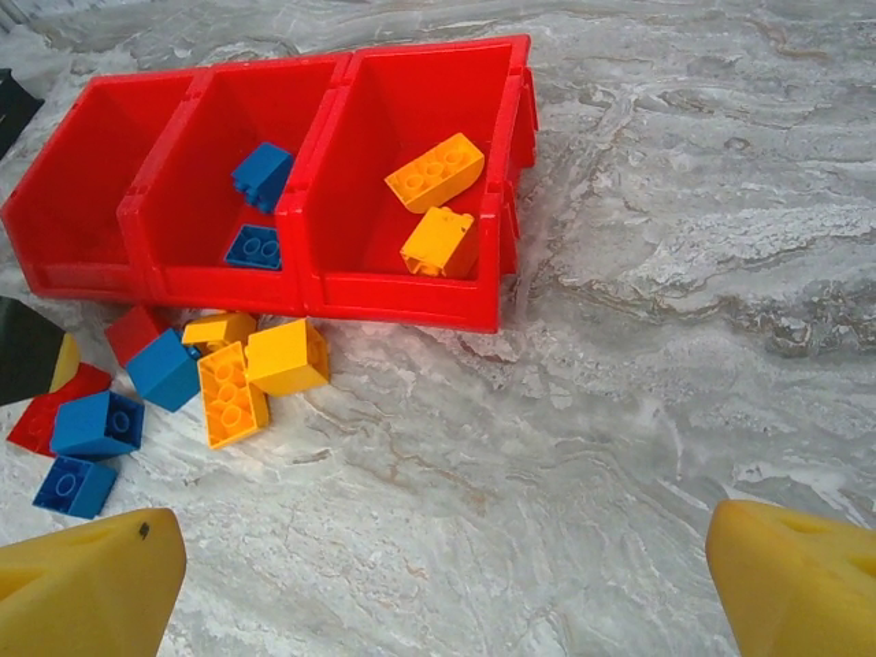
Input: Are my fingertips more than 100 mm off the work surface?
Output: yes
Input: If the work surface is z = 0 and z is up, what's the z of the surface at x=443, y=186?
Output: 23 mm
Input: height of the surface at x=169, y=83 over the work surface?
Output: 73 mm
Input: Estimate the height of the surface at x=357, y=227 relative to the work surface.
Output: 22 mm
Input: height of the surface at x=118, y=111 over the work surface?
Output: 57 mm
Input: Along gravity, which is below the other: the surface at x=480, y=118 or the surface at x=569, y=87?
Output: the surface at x=569, y=87
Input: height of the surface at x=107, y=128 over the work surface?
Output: 55 mm
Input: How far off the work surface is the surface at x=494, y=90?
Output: 50 mm
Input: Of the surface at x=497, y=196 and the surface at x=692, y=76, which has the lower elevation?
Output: the surface at x=692, y=76
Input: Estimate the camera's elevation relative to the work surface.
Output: 287 mm
